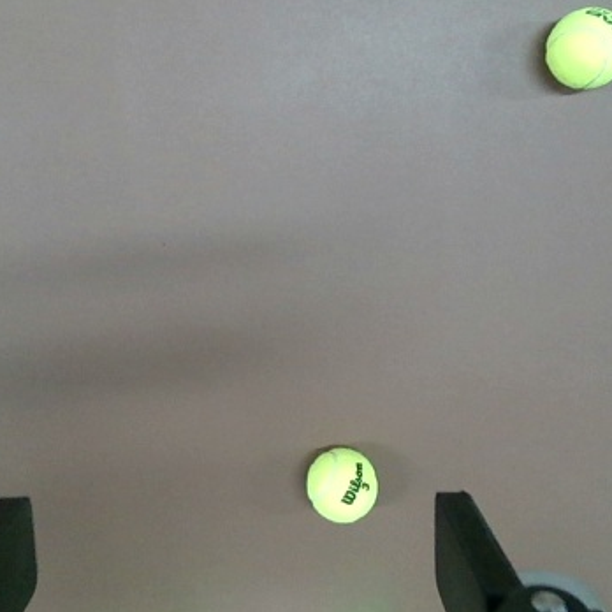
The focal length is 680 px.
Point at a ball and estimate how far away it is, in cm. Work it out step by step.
Location: (590, 41)
Edge pixels: (589, 7), (589, 88)
Size in the image = 88 − 7 = 81 px
True size ≈ 6.6 cm
Distance = focal length × true size ÷ size in the image = 680 × 6.6 ÷ 81 = 55.4 cm
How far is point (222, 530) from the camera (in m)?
0.71
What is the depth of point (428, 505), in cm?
69.7
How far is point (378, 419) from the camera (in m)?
0.68
